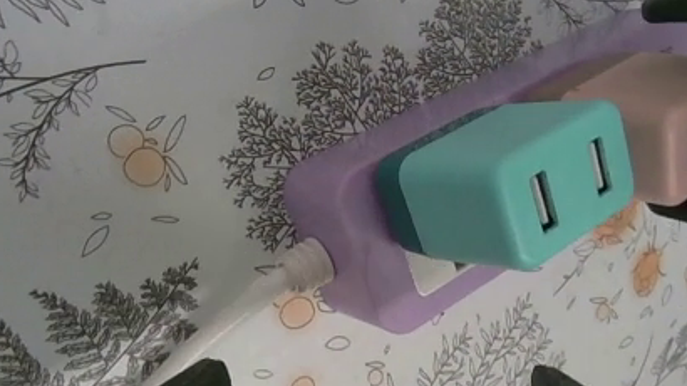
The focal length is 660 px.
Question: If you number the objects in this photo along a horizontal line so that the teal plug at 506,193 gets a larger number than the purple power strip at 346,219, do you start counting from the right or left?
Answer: Left.

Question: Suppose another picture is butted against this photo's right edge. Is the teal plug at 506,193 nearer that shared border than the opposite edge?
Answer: Yes.

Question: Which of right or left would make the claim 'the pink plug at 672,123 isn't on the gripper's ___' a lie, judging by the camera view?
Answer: Right.

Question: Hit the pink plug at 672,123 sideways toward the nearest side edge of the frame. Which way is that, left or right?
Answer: Right.

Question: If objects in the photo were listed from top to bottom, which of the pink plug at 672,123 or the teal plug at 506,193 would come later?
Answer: The teal plug.

